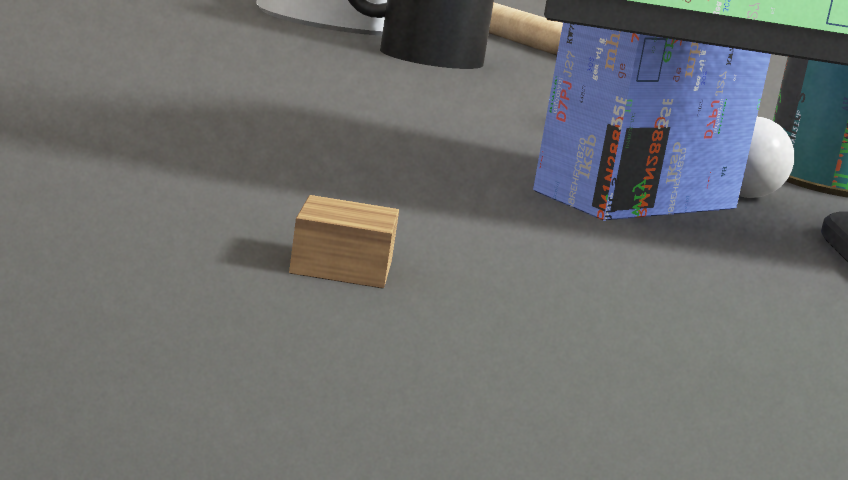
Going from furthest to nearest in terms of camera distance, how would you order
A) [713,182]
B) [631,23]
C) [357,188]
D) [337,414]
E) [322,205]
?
[713,182], [357,188], [631,23], [322,205], [337,414]

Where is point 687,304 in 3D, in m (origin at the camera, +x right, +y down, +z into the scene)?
(0.094, 0.023, 0.467)

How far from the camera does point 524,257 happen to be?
49.3 cm

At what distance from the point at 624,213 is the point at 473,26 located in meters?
0.351

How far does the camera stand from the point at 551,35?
100.8cm

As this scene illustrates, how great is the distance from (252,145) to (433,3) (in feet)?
1.025

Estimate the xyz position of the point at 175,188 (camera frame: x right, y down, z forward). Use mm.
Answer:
(-97, -20, 512)

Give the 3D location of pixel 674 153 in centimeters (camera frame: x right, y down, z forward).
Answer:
(11.0, -3.8, 57.6)

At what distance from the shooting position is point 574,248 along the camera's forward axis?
514mm

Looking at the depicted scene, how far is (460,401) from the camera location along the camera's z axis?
13.99 inches

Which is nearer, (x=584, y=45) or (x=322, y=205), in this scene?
(x=322, y=205)

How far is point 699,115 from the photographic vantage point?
579mm

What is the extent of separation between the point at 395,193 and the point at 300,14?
0.455 m

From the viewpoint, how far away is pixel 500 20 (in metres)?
1.057

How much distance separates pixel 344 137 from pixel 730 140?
184 millimetres

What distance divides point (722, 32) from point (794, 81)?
8.10 inches

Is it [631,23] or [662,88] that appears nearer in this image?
[631,23]

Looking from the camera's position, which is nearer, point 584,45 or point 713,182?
point 584,45

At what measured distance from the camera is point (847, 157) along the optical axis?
2.202ft

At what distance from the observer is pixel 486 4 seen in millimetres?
892

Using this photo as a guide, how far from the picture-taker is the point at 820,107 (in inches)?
26.47

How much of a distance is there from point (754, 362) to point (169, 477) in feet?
0.681

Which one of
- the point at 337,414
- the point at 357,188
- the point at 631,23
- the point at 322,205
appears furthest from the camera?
the point at 357,188
